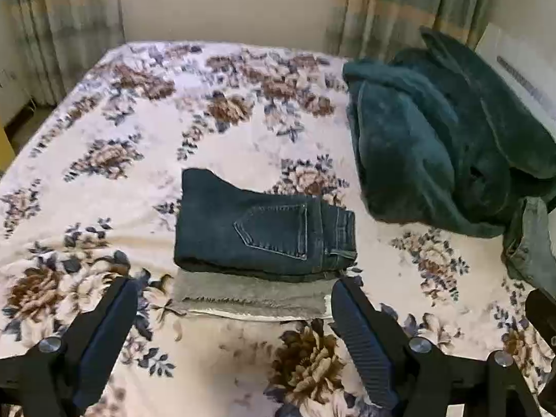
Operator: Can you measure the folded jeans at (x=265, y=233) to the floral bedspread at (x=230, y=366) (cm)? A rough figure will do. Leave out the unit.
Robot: 25
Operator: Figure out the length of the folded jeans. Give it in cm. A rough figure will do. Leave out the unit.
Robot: 32
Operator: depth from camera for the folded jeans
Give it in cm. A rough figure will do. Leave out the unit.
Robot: 54
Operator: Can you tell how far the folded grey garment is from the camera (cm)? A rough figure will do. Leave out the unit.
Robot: 51
